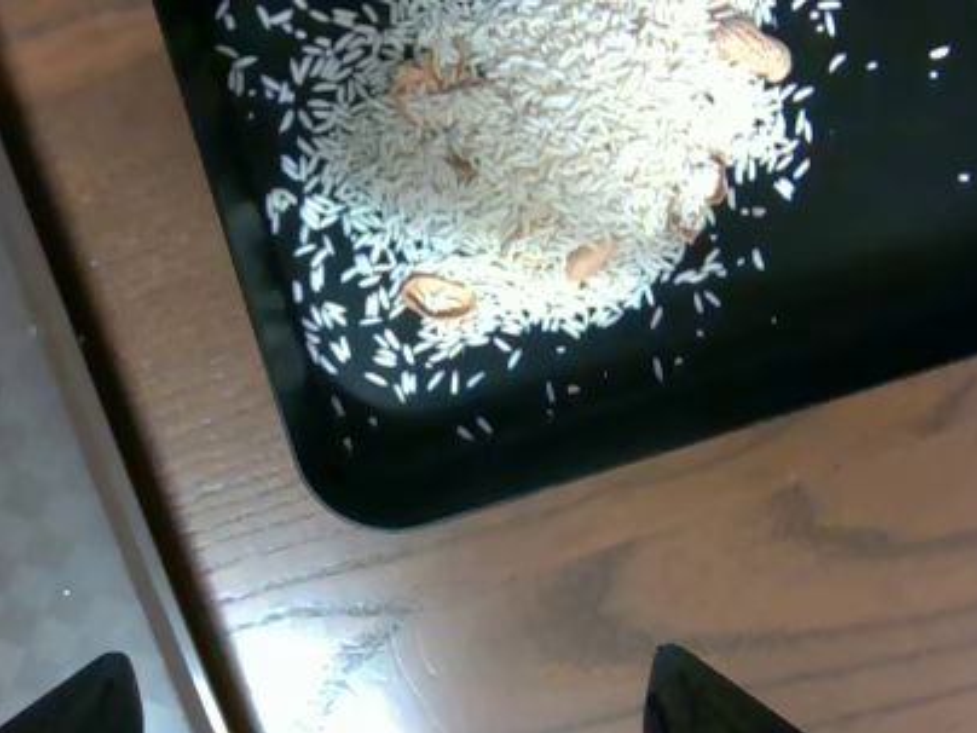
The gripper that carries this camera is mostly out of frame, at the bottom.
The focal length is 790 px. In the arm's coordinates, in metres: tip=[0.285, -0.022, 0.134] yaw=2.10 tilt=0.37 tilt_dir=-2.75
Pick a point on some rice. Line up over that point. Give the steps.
Rice: pixel (555, 170)
Where the gripper would land: (354, 515)
Error right in the picture ≈ 0.056 m
Error up in the picture ≈ 0.099 m
Picture right, in the arm's axes = (cos(yaw), sin(yaw)) = (cos(2.10), sin(2.10)) = (-0.505, 0.863)
Picture up, in the arm's axes = (-sin(yaw), cos(yaw)) = (-0.863, -0.505)
Move = error right × picture right + error up × picture up = 0.056 × (-0.505, 0.863) + 0.099 × (-0.863, -0.505) = (-0.114, -0.002) m
New position = tip + move = (0.285, -0.022) + (-0.114, -0.002) = (0.171, -0.024) m
Distance to move = √((-0.114)² + (-0.002)²) = 0.114 m
Lined up before the move (within 0.02 m)? 0.114 ≥ 0.02, so no
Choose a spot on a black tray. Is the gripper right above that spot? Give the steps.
Black tray: pixel (409, 494)
Where the gripper would land: (354, 515)
Error right in the picture ≈ 0.015 m
Error up in the picture ≈ 0.008 m
Picture right, in the arm's axes = (cos(yaw), sin(yaw)) = (cos(2.10), sin(2.10)) = (-0.505, 0.863)
Picture up, in the arm's axes = (-sin(yaw), cos(yaw)) = (-0.863, -0.505)
Move = error right × picture right + error up × picture up = 0.015 × (-0.505, 0.863) + 0.008 × (-0.863, -0.505) = (-0.014, 0.009) m
New position = tip + move = (0.285, -0.022) + (-0.014, 0.009) = (0.271, -0.013) m
Distance to move = √((-0.014)² + 0.009²) = 0.017 m
Lined up (within 0.02 m)? 0.017 < 0.02, so yes
